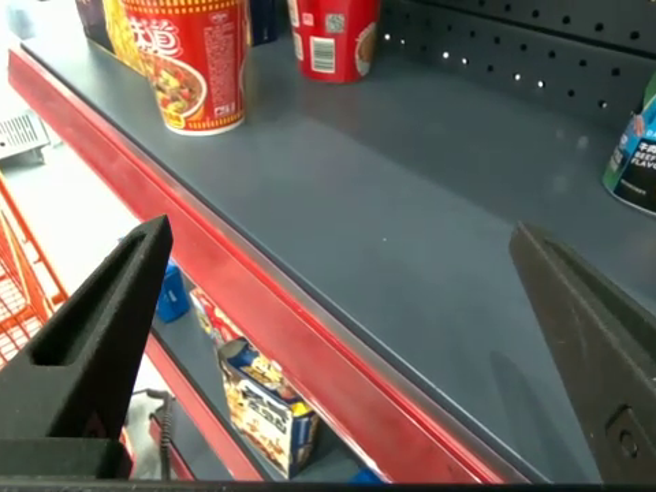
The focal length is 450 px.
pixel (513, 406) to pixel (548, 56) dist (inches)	12.6
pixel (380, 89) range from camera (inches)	16.8
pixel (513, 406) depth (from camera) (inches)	8.0
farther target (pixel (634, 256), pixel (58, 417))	pixel (634, 256)
